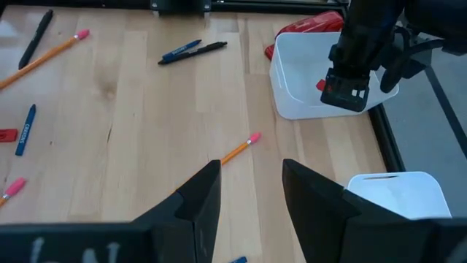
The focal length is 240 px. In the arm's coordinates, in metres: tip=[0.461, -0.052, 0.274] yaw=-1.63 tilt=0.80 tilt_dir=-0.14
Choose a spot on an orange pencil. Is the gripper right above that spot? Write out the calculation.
Orange pencil: pixel (241, 149)
Spot straight below the gripper: (226, 221)
Offset right in the picture ≈ 0.023 m
Offset up in the picture ≈ 0.115 m
Picture right, in the arm's axes = (cos(yaw), sin(yaw)) = (cos(-1.63), sin(-1.63)) = (-0.059, -0.998)
Picture up, in the arm's axes = (-sin(yaw), cos(yaw)) = (0.998, -0.059)
Move = offset right × picture right + offset up × picture up = 0.023 × (-0.059, -0.998) + 0.115 × (0.998, -0.059) = (0.113, -0.030) m
Target = tip + move = (0.461, -0.052) + (0.113, -0.030) = (0.574, -0.082) m
Length of the move = √(0.113² + (-0.030)²) = 0.117 m
Lined up (within 0.02 m)? 0.117 ≥ 0.02, so no
